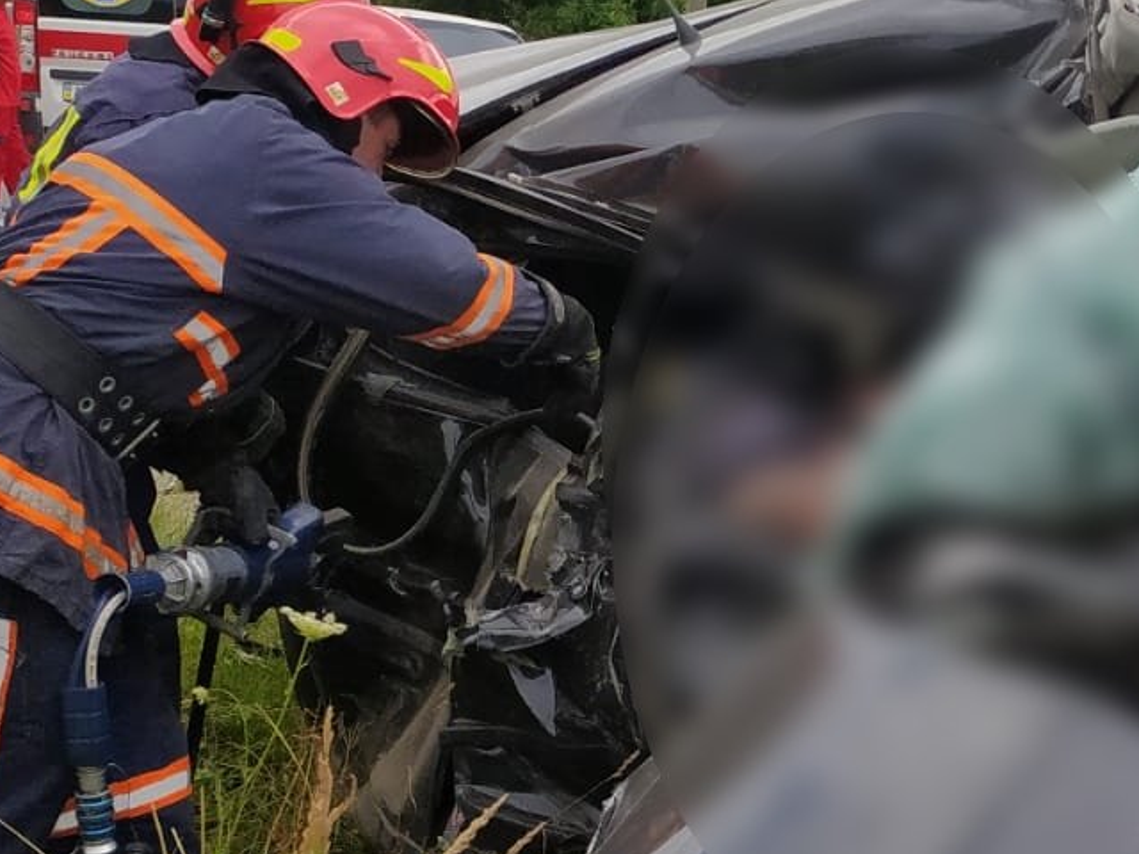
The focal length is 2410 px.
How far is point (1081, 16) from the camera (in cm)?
327.9
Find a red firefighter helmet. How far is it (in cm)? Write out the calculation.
Location: (376, 77)
Edge pixels: (287, 15), (458, 139)
Size in the image = √((458 - 287)² + (139 - 15)²) = 211 px
True size ≈ 26.4 cm
Distance from the camera = focal length · true size / size in the image = 2410 · 26.4 / 211 = 301.5 cm
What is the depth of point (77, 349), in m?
2.879
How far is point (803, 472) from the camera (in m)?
1.652
